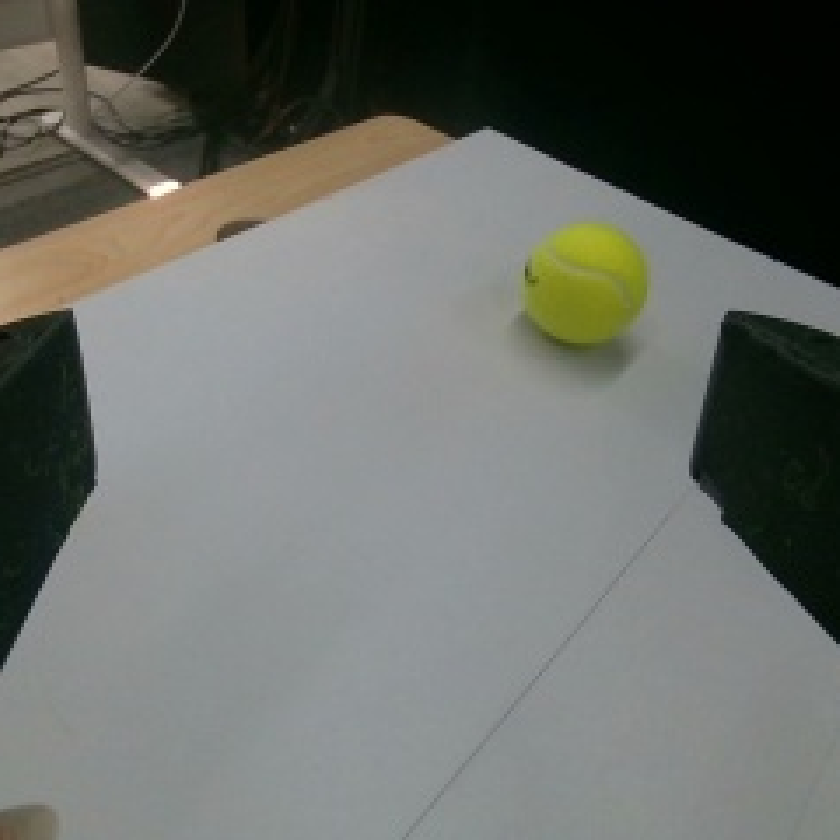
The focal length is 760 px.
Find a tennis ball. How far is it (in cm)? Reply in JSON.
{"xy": [586, 285], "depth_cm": 38.9}
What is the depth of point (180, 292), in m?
0.426
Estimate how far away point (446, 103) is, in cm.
151.5
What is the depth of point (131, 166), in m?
1.867
